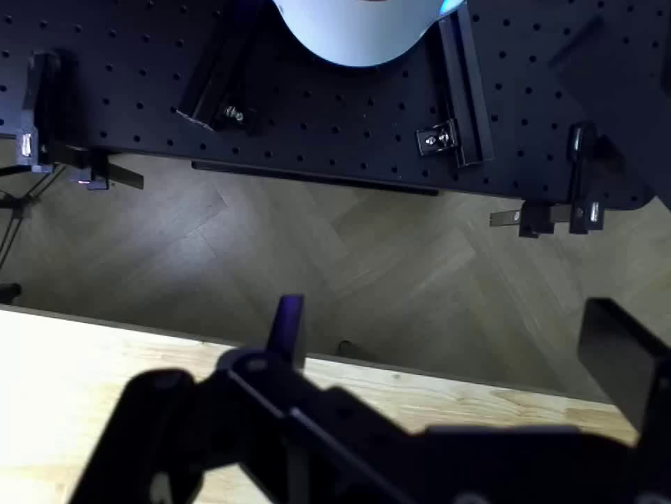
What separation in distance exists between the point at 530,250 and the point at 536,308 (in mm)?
157

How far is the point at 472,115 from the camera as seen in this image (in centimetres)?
49.9

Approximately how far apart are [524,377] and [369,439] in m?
1.415

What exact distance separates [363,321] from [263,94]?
934 millimetres

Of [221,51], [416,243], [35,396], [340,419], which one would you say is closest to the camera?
[340,419]

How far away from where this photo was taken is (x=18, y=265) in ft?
4.397

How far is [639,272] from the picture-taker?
136.5 centimetres

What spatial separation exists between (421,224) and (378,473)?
51.17 inches

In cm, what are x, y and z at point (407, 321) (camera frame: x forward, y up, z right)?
(136.1, -18.6, 19.1)

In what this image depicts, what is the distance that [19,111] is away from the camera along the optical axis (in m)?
0.494

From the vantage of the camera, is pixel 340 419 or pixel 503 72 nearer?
pixel 340 419

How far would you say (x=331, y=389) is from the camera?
0.323 ft

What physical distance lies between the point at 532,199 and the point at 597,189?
0.205ft

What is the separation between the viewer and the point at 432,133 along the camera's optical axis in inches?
19.80

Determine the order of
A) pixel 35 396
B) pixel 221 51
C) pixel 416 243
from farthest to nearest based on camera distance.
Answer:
pixel 416 243
pixel 35 396
pixel 221 51

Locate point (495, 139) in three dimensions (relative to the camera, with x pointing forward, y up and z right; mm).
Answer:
(513, 113, 161)

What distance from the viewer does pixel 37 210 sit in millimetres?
1341

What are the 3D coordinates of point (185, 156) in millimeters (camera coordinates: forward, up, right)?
(505, 93, -146)

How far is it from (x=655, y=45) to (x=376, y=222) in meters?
0.873

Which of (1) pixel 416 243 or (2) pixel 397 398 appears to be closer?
(2) pixel 397 398

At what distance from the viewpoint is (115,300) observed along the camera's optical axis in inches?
53.20

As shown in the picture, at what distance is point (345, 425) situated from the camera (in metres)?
0.088

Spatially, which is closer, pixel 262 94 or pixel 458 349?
pixel 262 94
